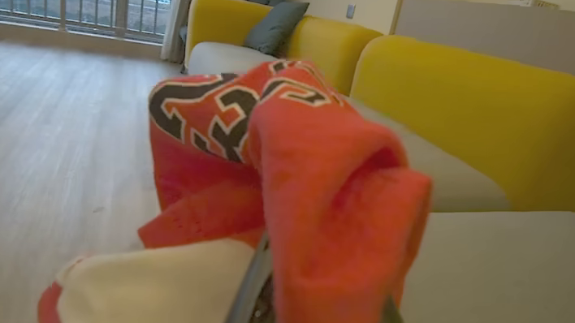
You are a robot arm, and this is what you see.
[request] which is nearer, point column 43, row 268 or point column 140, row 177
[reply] Out of point column 43, row 268 and point column 140, row 177, closest to the camera is point column 43, row 268.
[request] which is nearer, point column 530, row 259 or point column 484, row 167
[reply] Out of point column 530, row 259 and point column 484, row 167, closest to the camera is point column 530, row 259.
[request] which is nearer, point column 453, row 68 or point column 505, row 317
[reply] Out of point column 453, row 68 and point column 505, row 317, closest to the camera is point column 505, row 317.
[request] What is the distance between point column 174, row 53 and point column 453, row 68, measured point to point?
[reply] A straight line from point column 174, row 53 to point column 453, row 68 would be 295 cm long.
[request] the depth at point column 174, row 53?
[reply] As far as I can tell, point column 174, row 53 is 370 cm from the camera.
